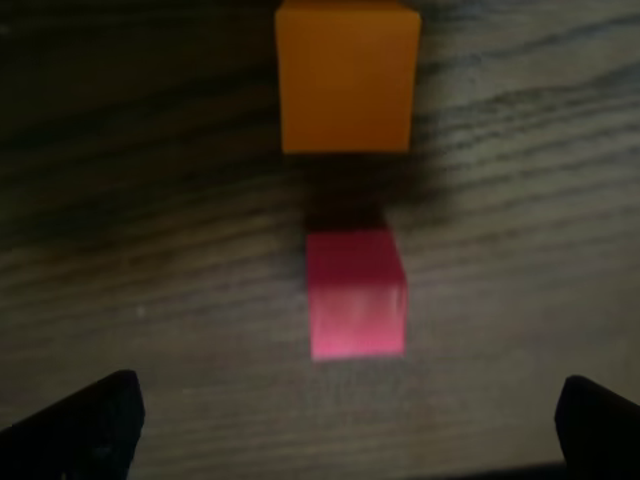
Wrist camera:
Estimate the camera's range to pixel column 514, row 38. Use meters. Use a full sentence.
The camera sees pixel column 514, row 38 at a depth of 0.10 meters.
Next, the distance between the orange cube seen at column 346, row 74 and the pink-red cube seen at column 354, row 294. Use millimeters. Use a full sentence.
The estimated distance from the pink-red cube seen at column 354, row 294 to the orange cube seen at column 346, row 74 is 54 millimeters.
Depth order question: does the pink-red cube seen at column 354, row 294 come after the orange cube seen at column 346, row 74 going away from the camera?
yes
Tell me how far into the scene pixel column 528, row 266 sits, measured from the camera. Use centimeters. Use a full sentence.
In this image, the depth of pixel column 528, row 266 is roughly 14 centimeters.
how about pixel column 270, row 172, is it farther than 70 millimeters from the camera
yes
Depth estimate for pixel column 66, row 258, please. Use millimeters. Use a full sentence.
The distance between the lens and pixel column 66, row 258 is 130 millimeters.
